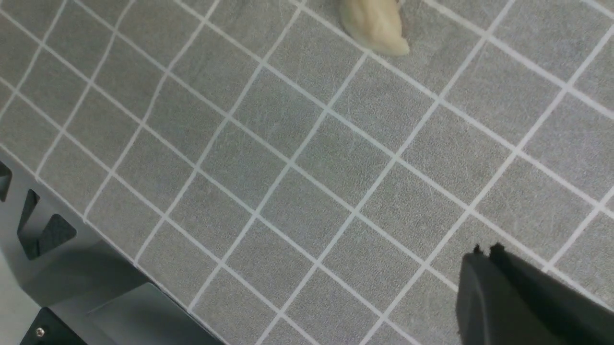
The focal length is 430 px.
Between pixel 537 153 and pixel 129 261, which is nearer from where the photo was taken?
pixel 537 153

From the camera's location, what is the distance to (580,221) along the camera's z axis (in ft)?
0.73

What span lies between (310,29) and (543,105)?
0.13m

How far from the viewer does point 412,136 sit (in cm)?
24.3

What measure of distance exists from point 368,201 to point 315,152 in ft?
0.14

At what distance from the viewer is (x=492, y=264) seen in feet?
0.33

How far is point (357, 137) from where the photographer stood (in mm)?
250

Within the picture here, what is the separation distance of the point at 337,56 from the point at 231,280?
5.90 inches

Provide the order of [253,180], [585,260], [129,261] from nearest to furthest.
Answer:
1. [585,260]
2. [253,180]
3. [129,261]

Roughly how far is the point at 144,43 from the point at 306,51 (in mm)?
108

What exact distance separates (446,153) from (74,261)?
43.8 cm

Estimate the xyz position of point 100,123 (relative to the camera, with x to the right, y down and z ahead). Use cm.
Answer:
(-14.4, -3.8, 29.1)

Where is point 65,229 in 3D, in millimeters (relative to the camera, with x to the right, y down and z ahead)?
(-284, 55, 496)

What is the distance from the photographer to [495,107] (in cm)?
23.3

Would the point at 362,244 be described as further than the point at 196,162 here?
No

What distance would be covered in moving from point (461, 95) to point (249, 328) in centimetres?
18.5

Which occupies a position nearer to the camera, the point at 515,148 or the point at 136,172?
the point at 515,148

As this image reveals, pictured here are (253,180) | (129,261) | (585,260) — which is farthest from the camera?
(129,261)

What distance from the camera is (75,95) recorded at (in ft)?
0.97

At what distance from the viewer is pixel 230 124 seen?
0.27m

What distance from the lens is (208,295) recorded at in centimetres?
27.3

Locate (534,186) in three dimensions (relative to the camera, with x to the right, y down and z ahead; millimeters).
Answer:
(114, 3, 229)

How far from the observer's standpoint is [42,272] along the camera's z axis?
451 mm
